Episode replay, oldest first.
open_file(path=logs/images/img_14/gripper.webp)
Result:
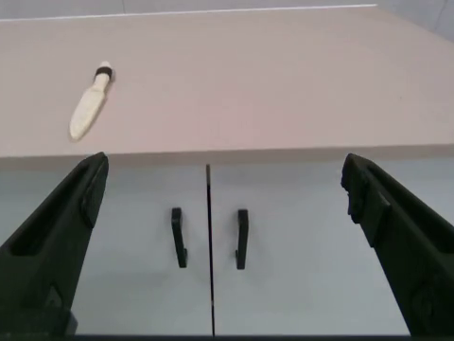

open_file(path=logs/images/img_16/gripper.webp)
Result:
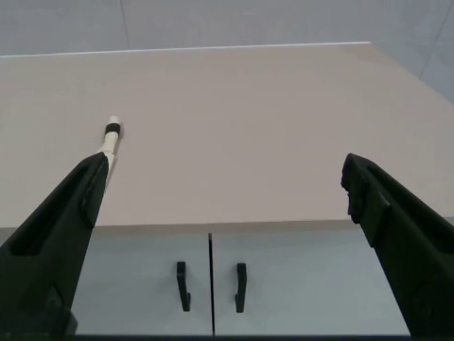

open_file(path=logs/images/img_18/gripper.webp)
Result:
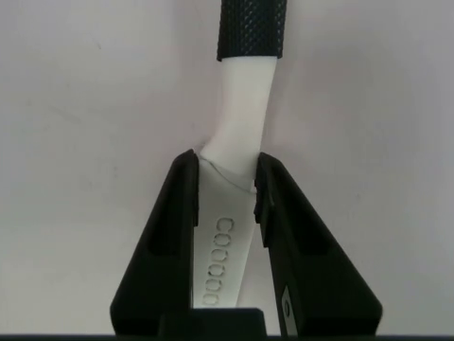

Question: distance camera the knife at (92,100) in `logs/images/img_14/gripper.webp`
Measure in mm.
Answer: Estimated at 396 mm.

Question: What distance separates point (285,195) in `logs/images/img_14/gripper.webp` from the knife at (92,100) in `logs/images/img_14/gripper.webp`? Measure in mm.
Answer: They're about 277 mm apart.

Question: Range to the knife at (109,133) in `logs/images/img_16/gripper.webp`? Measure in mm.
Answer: Around 479 mm.

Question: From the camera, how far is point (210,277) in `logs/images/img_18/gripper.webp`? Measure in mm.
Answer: About 151 mm.

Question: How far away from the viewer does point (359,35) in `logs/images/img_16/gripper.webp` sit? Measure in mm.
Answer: Point (359,35) in `logs/images/img_16/gripper.webp` sits about 835 mm away.

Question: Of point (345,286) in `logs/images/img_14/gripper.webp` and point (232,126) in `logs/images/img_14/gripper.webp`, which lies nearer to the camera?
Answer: Point (232,126) in `logs/images/img_14/gripper.webp` is in front.

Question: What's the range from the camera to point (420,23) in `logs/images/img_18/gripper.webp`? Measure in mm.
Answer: 163 mm.

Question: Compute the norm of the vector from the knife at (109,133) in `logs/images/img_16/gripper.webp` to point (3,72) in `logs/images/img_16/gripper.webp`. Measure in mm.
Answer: About 397 mm apart.

